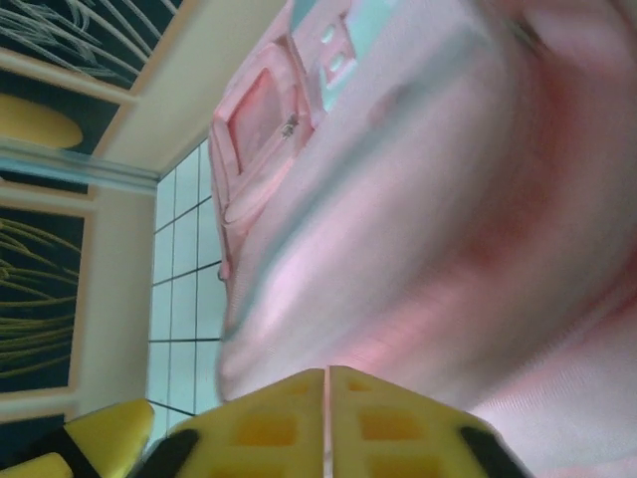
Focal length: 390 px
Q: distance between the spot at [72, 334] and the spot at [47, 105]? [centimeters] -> 38.2
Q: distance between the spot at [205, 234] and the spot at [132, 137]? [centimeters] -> 24.6
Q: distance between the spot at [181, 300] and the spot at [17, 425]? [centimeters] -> 33.3
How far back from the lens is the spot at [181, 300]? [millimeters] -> 611
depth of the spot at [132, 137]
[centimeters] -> 66.4
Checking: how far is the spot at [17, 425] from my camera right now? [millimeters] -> 619
